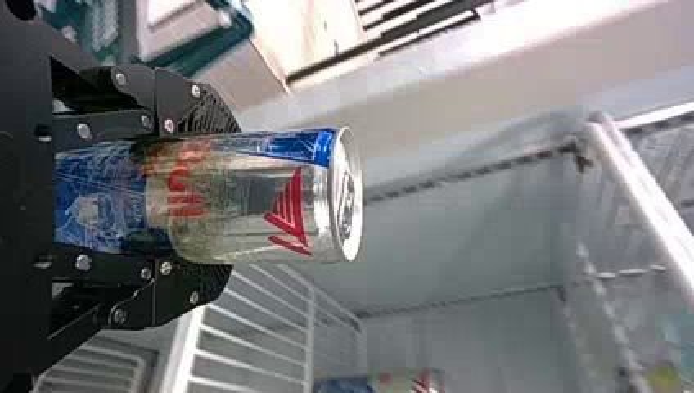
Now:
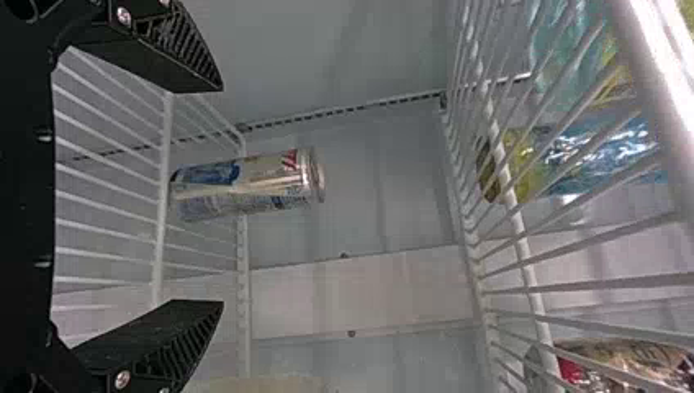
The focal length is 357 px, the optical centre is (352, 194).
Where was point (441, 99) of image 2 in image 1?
[558, 291]
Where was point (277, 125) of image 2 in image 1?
[394, 312]
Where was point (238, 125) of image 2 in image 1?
[358, 312]
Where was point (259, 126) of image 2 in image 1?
[376, 313]
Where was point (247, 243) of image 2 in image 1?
out of view
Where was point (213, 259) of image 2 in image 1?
out of view
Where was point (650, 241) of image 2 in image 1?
out of view
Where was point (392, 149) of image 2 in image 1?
[511, 339]
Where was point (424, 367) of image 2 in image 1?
out of view
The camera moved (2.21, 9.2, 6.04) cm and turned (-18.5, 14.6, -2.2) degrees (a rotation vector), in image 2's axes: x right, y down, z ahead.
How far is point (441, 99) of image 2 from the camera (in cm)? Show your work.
Same point in image 1: (558, 291)
Lens distortion: small
Corrected for the turn = (558, 291) rotated by (18.5, -14.6, 2.2) degrees = (444, 174)
Disparity in y = 174 - 99 = 75 px
Pixels from centre = 174 - 194 = -20 px
Depth = (focal length · move down - pixels from centre · move ahead) / disparity = (357 · 9.2 - (-20) · 6.04) / 75 = (3284.4 - (-120.8)) / 75 = 3405.2 / 75 = 45.4 cm
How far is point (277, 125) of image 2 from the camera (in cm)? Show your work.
Same point in image 1: (394, 312)
Lens distortion: small
Corrected for the turn = (394, 312) rotated by (18.5, -14.6, 2.2) degrees = (300, 192)
Disparity in y = 192 - 125 = 67 px
Pixels from centre = 192 - 194 = -2 px
Depth = (focal length · move down - pixels from centre · move ahead) / disparity = (357 · 9.2 - (-2) · 6.04) / 67 = (3284.4 - (-12.08)) / 67 = 3296.48 / 67 = 49.2 cm
